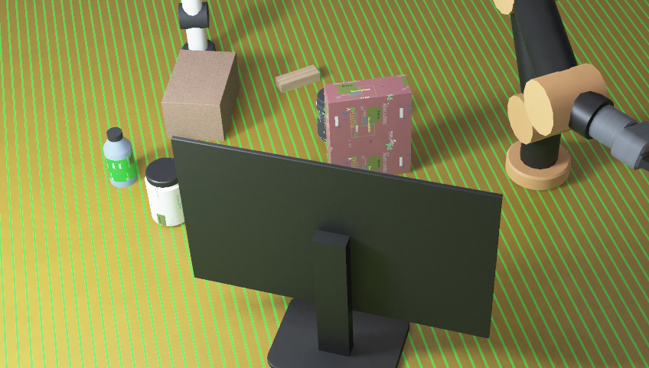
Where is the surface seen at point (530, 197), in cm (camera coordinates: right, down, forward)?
(40.1, 2.6, 225.2)

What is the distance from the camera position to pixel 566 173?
2.264 m

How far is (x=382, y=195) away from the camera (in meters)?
1.726

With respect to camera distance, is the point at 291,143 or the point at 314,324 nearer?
the point at 314,324

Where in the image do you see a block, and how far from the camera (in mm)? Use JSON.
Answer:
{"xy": [297, 78], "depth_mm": 2516}

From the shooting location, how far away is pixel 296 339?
200.5cm

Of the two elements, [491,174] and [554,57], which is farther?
[491,174]

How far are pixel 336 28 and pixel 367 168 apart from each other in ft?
1.686

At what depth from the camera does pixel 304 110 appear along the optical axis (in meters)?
2.470

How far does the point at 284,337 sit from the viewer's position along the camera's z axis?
2.009 m

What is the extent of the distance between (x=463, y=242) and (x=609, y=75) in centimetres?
93.6

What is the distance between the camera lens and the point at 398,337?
6.559 ft

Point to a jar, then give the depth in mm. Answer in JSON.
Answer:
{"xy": [164, 192], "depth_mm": 2163}

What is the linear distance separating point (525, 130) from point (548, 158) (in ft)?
0.304

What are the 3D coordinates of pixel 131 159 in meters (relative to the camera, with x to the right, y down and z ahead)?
(-0.382, -0.048, 2.286)

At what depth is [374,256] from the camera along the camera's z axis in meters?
1.822

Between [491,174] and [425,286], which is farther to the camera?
[491,174]

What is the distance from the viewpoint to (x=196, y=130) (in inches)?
94.35

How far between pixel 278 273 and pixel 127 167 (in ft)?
1.686
